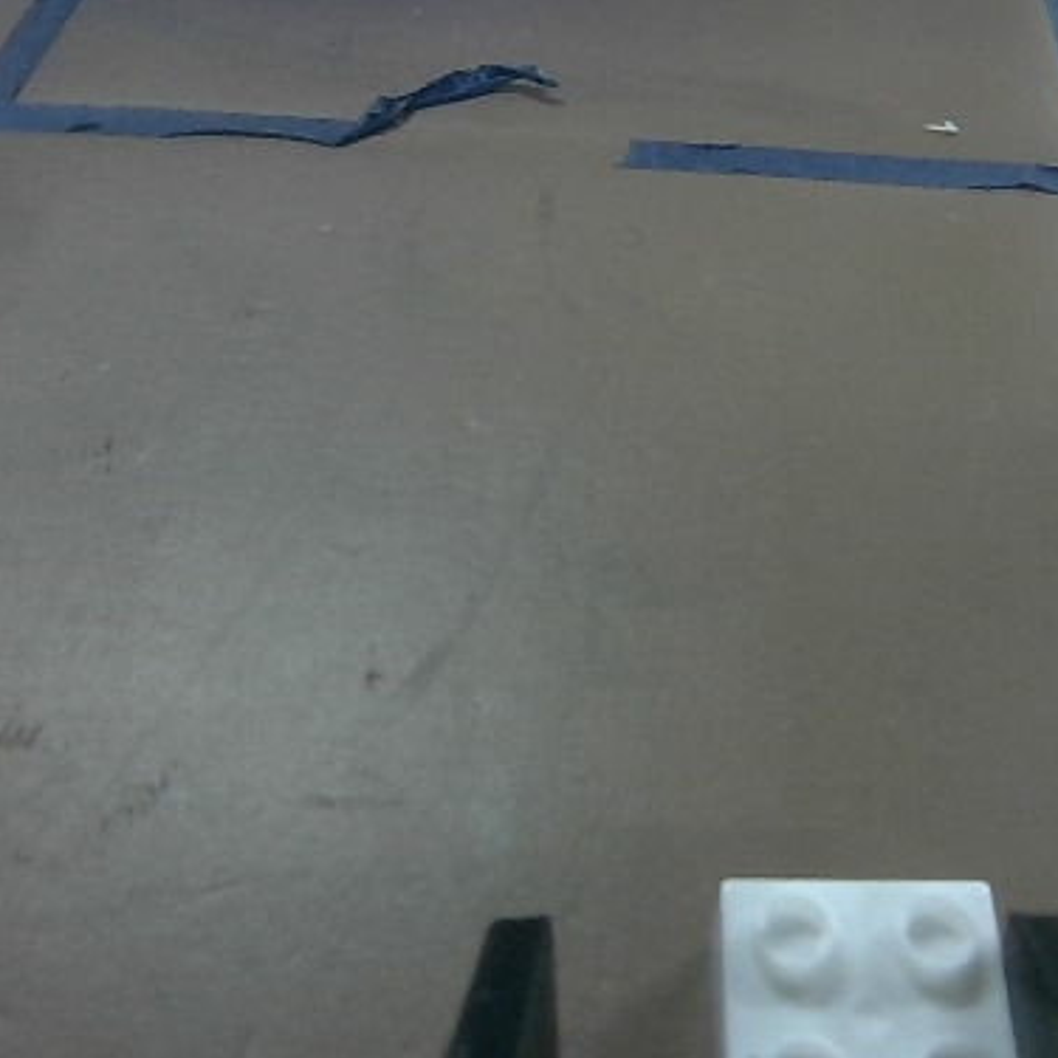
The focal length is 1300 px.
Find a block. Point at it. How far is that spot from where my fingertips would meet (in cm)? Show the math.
Where the fingertips would meet: pixel (779, 997), depth: about 16.0 cm
Block: pixel (864, 1050), depth: about 13.8 cm
Forward = object depth - fingertip depth = 13.8 - 16.0 = -2.2 cm
Right of the fingertips: about 0.8 cm
Down from the fingertips: about -0.3 cm
Straight-line distance = sqrt(forward^2 + right^2 + down^2) = sqrt((-2.2)^2 + 0.8^2 + (-0.3)^2) = 2.4 cm
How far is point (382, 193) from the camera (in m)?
0.264
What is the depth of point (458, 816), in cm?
17.7
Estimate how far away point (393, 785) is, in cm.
18.0
